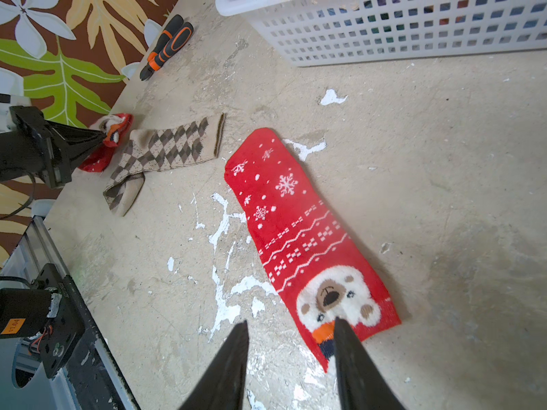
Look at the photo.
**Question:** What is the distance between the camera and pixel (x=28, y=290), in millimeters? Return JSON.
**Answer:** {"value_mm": 368}

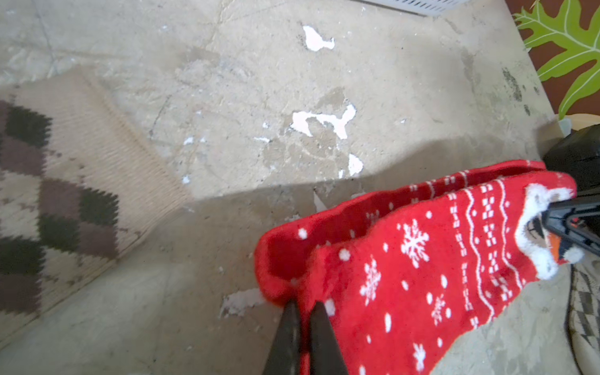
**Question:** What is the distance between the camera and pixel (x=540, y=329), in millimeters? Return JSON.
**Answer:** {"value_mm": 268}

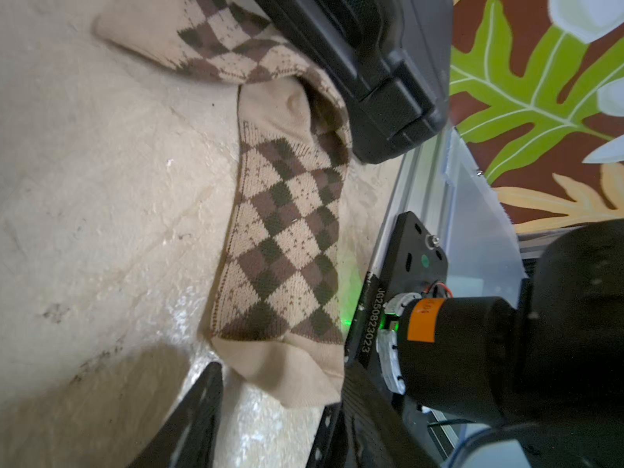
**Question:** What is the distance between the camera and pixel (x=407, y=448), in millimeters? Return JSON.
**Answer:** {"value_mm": 63}

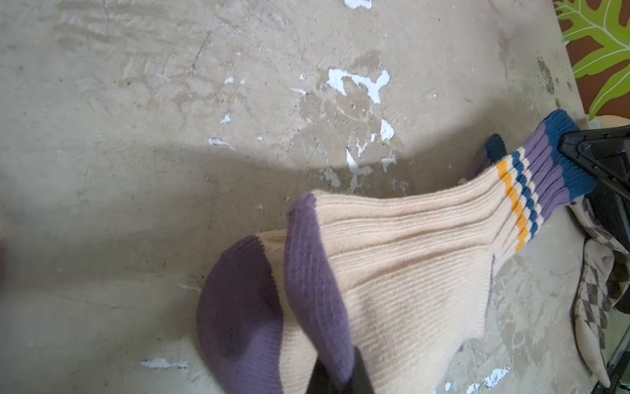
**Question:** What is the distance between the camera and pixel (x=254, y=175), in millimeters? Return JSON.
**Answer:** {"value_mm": 160}

